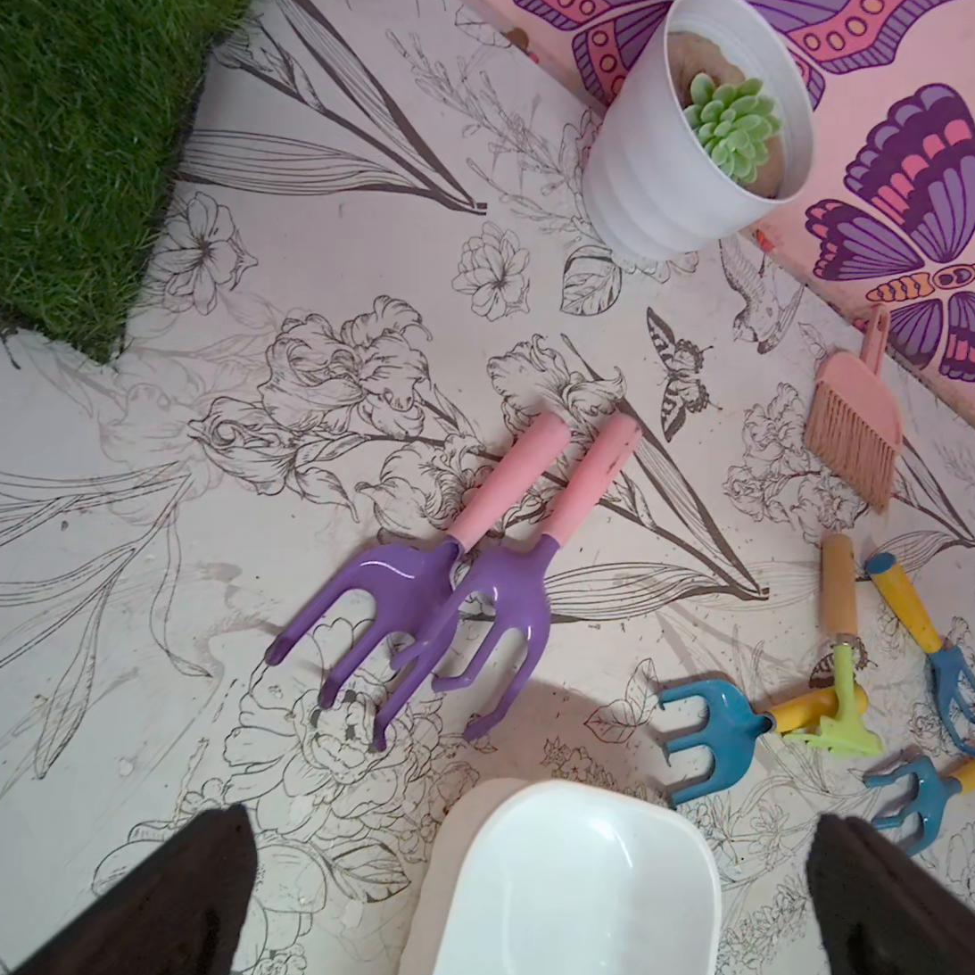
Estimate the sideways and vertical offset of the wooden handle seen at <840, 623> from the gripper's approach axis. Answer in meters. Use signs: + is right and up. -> [0.239, -0.199]
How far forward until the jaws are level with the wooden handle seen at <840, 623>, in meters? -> 0.317
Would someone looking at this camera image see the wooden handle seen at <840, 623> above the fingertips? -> yes
